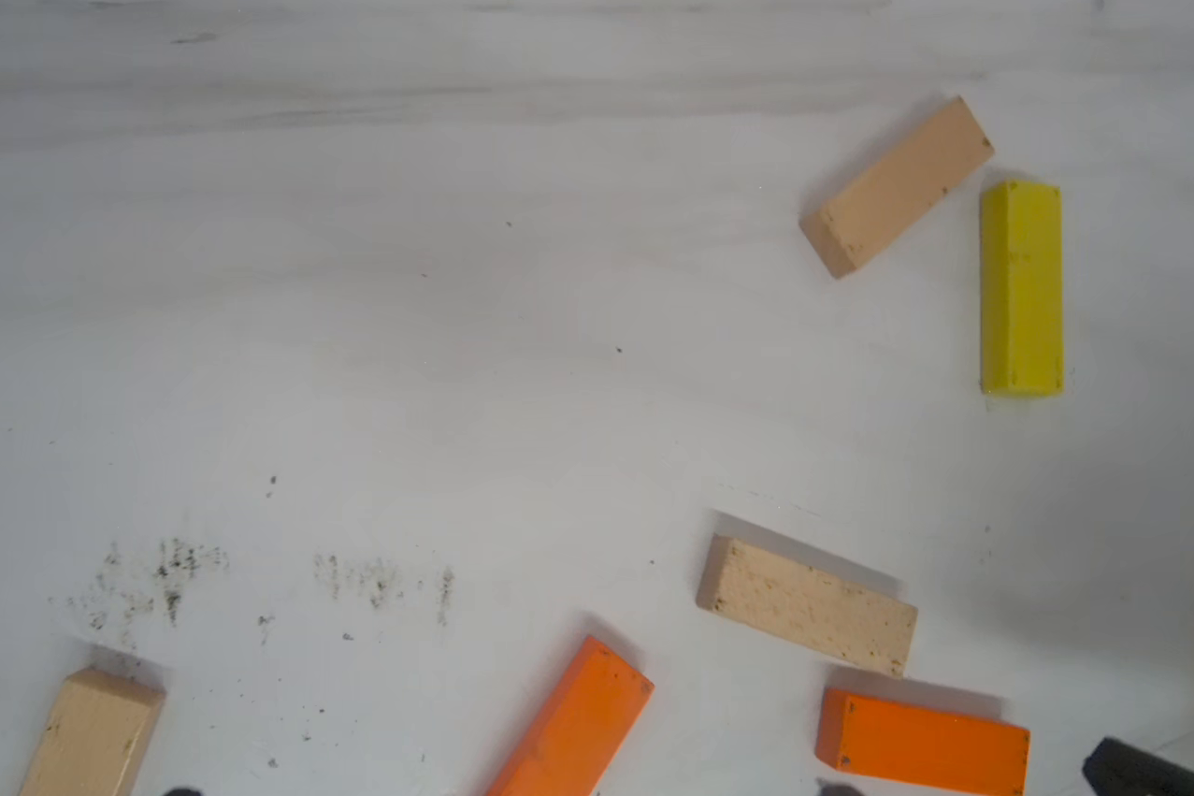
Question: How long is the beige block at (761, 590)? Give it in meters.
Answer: 0.091

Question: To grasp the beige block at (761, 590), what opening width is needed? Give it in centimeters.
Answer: 2.9

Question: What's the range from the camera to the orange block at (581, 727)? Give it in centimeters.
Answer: 23.6

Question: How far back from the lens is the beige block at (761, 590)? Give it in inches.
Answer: 9.8

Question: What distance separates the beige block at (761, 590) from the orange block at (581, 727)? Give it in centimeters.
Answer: 8.7

